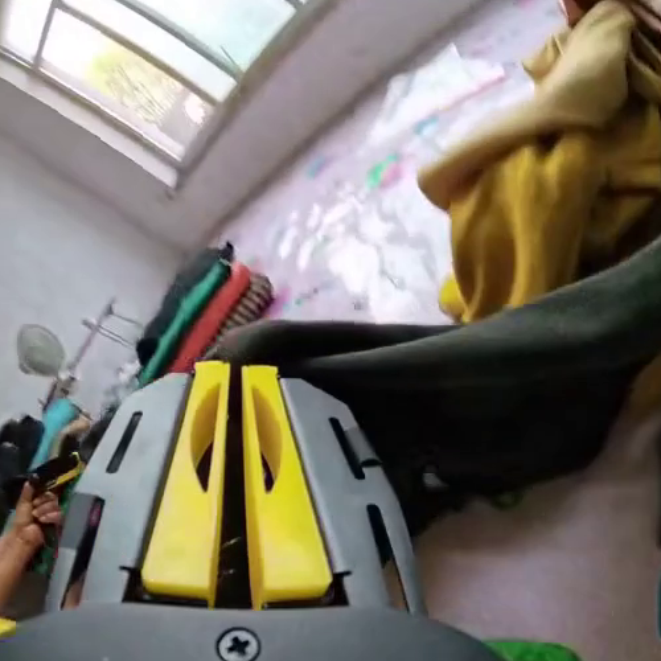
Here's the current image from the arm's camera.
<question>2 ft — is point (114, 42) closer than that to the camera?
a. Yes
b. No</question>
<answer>b</answer>
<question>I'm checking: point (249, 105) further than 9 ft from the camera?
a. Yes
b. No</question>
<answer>b</answer>
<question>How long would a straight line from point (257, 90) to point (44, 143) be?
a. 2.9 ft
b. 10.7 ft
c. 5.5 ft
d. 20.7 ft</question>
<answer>c</answer>
